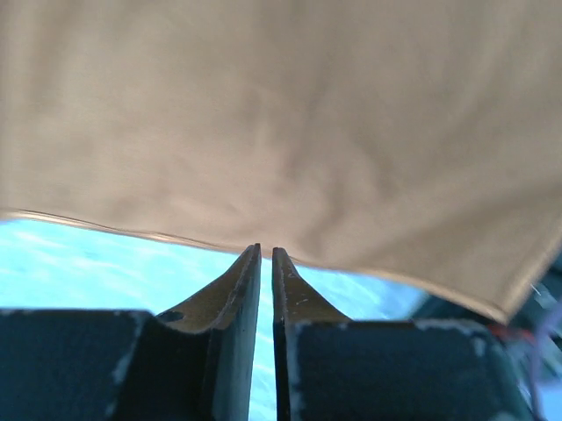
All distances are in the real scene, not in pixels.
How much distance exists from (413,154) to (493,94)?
0.146ft

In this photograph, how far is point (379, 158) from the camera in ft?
0.602

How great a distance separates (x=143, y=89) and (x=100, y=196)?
0.082 metres

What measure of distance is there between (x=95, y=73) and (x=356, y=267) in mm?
192

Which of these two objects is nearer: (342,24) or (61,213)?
(342,24)

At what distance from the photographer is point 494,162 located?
7.11 inches

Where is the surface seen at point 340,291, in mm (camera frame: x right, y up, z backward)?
(45, -59, -256)

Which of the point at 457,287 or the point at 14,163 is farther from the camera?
the point at 457,287

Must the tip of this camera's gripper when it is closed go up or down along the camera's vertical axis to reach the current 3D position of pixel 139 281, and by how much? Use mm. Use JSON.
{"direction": "down", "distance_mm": 35}

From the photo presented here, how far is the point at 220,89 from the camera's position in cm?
16.6

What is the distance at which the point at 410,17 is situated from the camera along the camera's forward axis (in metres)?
0.141

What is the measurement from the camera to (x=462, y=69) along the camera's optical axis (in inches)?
6.01

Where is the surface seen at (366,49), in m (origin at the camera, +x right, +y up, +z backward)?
(0.038, 0.072, -0.150)

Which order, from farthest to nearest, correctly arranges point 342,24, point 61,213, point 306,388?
point 61,213 > point 342,24 > point 306,388

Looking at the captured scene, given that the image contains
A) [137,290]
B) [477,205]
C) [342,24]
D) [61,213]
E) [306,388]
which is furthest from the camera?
[137,290]

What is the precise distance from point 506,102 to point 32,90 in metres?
0.233

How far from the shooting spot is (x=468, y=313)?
0.817 feet

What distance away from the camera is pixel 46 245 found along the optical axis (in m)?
0.245

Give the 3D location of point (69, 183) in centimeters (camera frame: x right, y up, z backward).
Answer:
(-12.8, 1.8, -20.8)

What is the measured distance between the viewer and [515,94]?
158mm

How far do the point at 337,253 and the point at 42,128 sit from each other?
0.189 metres

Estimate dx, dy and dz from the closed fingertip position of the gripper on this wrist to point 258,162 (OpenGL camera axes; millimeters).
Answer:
(-6, 45, -41)

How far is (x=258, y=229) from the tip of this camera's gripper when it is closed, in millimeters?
73

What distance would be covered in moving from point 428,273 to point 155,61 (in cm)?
21.0

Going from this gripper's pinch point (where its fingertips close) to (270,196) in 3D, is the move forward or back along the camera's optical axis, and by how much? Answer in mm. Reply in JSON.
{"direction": "forward", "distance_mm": 55}

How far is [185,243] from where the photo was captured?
9.20 inches

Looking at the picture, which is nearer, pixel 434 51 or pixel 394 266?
pixel 434 51
